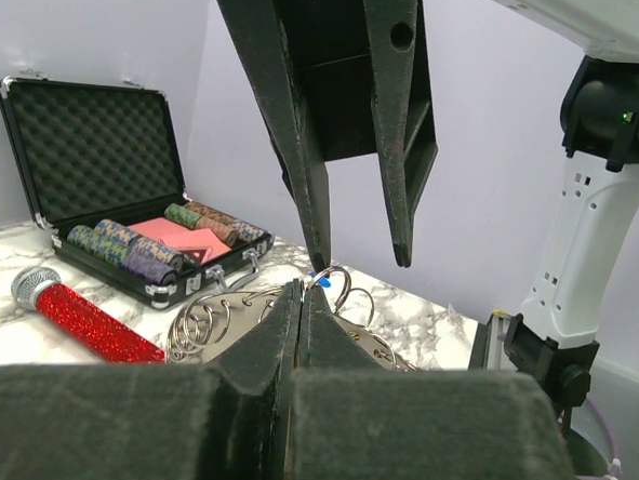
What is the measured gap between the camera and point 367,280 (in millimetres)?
800

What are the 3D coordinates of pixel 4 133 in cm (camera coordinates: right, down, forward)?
(-46.0, -15.6, 61.7)

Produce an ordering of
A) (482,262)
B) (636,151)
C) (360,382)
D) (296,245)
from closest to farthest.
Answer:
(360,382) < (636,151) < (482,262) < (296,245)

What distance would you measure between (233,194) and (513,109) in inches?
23.28

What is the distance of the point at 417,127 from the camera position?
0.176m

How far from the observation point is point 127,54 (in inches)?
29.38

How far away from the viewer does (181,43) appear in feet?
2.767

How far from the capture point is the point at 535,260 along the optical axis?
0.743m

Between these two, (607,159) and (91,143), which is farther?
(91,143)

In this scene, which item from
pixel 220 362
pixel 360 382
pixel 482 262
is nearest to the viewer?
pixel 360 382

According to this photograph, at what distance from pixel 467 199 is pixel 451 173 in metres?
0.055

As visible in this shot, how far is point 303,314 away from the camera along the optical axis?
11.3 centimetres

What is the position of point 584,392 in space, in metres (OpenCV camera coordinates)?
(0.277, 0.160, 0.435)

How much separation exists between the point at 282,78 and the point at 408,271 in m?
0.720

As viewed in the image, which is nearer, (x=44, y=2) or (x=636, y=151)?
(x=636, y=151)

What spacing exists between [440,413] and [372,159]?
79.6 centimetres

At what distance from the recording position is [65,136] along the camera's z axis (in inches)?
25.01

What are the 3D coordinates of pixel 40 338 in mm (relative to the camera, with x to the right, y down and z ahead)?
(-303, 107, 457)

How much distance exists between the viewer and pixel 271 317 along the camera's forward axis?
4.37 inches

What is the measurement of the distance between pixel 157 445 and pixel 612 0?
1.212 feet

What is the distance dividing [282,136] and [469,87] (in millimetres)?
651

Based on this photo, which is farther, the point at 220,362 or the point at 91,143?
the point at 91,143

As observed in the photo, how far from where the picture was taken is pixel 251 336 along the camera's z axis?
0.316ft
